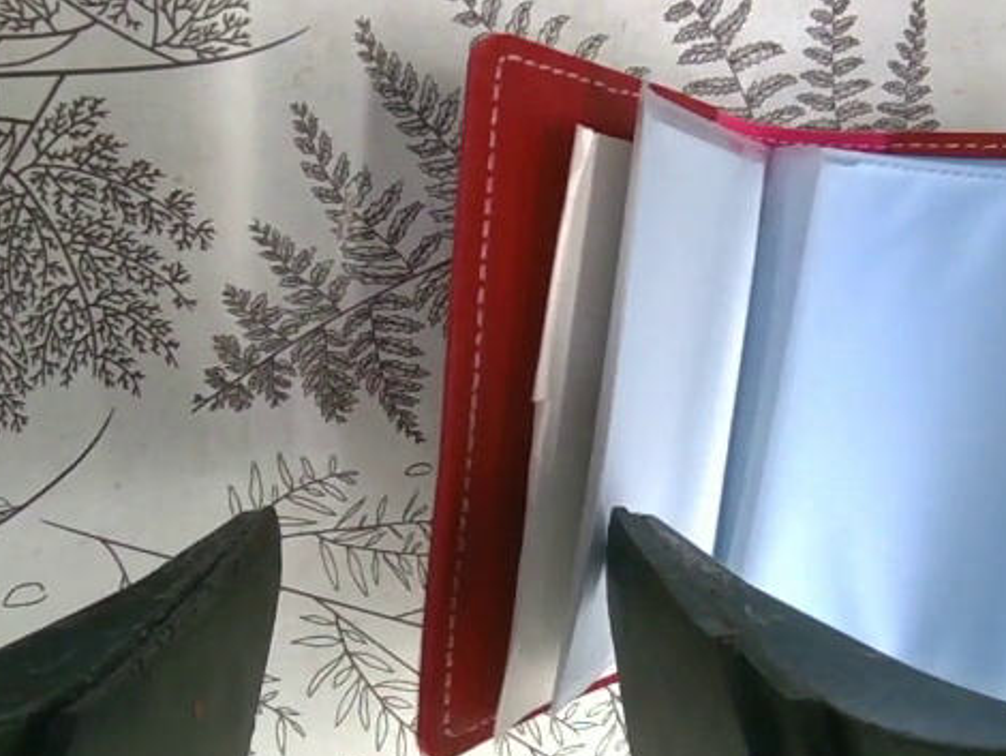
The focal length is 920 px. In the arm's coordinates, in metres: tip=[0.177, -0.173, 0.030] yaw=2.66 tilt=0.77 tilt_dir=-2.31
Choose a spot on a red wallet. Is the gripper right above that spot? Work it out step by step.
Red wallet: pixel (544, 93)
Spot straight below the gripper: (444, 534)
Gap right in the picture ≈ 0.010 m
Gap up in the picture ≈ 0.066 m
Picture right, in the arm's axes = (cos(yaw), sin(yaw)) = (cos(2.66), sin(2.66)) = (-0.886, 0.463)
Picture up, in the arm's axes = (-sin(yaw), cos(yaw)) = (-0.463, -0.886)
Move = gap right * picture right + gap up * picture up = 0.010 * (-0.886, 0.463) + 0.066 * (-0.463, -0.886) = (-0.039, -0.054) m
New position = tip + move = (0.177, -0.173) + (-0.039, -0.054) = (0.138, -0.227) m
Distance to move = sqrt((-0.039)^2 + (-0.054)^2) = 0.067 m
Lined up (within 0.02 m)? 0.067 >= 0.02, so no
